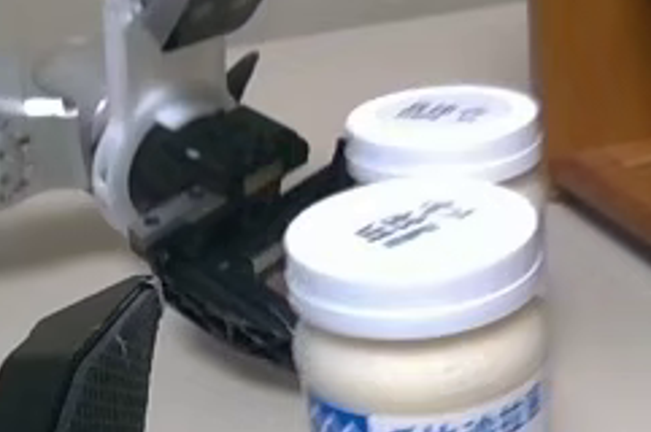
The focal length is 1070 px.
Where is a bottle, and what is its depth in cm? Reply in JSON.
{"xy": [411, 271], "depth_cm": 22.4}
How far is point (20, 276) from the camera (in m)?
0.460
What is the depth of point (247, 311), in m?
0.344
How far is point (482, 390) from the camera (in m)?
0.232
